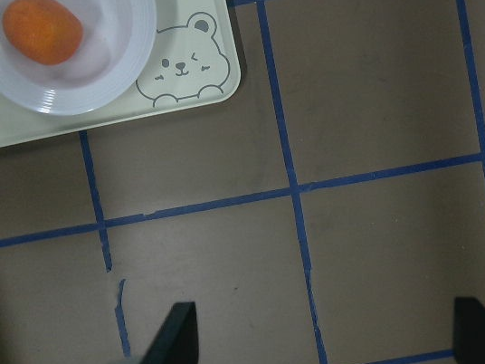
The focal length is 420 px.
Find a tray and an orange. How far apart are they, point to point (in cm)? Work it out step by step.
Tray: at (192, 69), depth ≈ 51.1 cm
Orange: at (39, 25), depth ≈ 45.5 cm
Difference in the image plane ≈ 15.8 cm
Depth difference = 51.1 − 45.5 = 5.6 cm
Total distance = √(difference in the image plane² + depth difference²) = √(15.8² + 5.6²) = 16.8 cm
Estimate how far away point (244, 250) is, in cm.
52.7
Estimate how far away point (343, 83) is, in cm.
51.3
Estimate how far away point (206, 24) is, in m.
0.508
